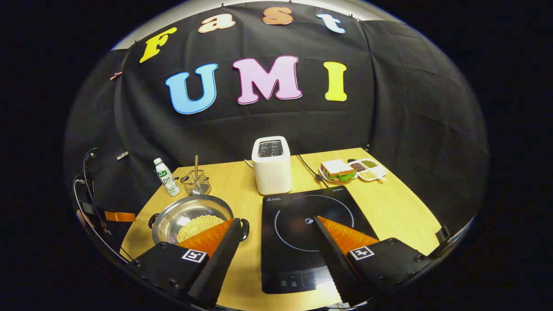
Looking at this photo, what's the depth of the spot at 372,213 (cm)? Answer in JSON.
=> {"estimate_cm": 32.6}
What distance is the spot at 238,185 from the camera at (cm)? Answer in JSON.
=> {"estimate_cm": 55.1}
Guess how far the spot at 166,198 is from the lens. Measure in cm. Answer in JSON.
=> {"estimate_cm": 48.3}
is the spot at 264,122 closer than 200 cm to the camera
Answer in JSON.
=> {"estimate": true}
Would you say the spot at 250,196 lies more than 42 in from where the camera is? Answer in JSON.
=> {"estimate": false}
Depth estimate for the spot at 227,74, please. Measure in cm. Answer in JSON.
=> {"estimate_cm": 59.7}
